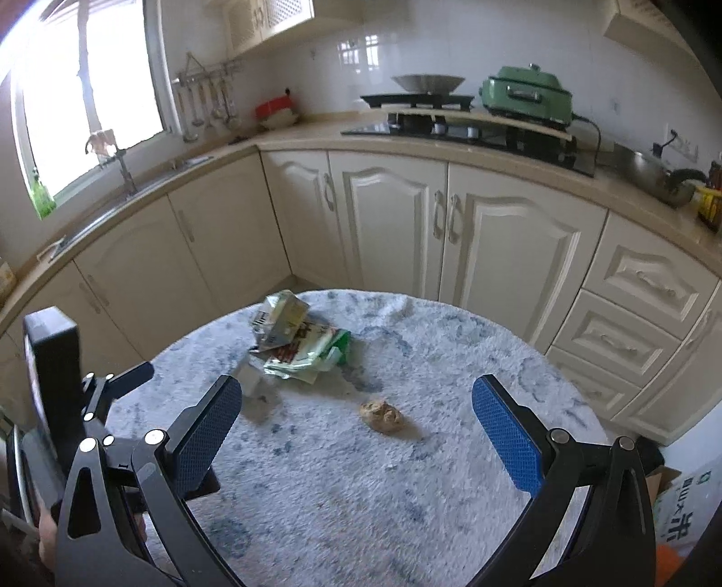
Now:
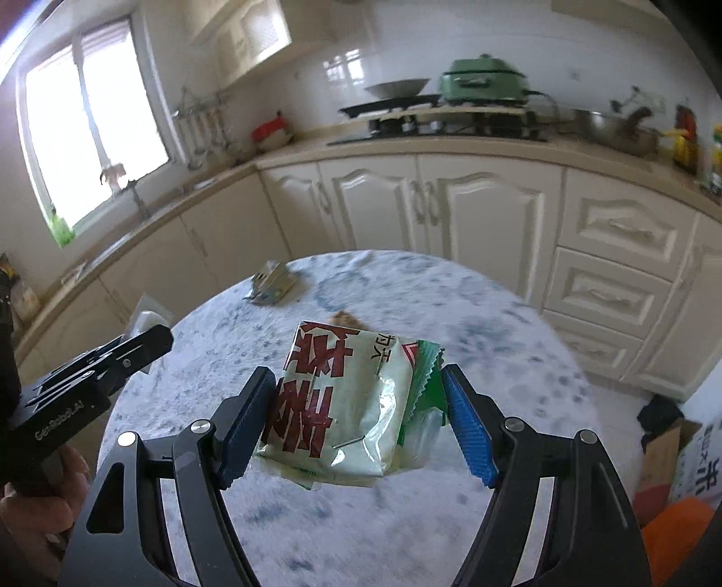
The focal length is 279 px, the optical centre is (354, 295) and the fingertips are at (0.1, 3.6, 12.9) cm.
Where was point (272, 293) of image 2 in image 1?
[280, 332]
